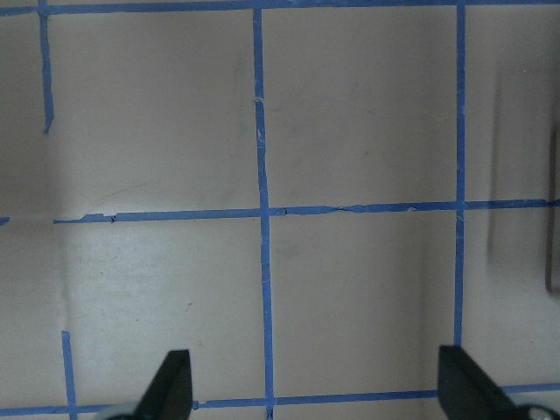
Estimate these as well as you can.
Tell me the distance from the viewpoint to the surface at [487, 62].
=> Roughly 0.475 metres
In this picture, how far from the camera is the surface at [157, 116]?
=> Roughly 0.471 metres
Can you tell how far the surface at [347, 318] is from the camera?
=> Roughly 0.502 metres
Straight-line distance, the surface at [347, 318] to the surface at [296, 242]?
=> Roughly 0.115 metres
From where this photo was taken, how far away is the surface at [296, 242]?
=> Roughly 0.491 metres
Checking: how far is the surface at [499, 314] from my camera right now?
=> Roughly 0.506 metres
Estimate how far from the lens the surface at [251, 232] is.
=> Roughly 0.488 metres
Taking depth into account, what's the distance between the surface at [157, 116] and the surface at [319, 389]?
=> Roughly 0.387 metres
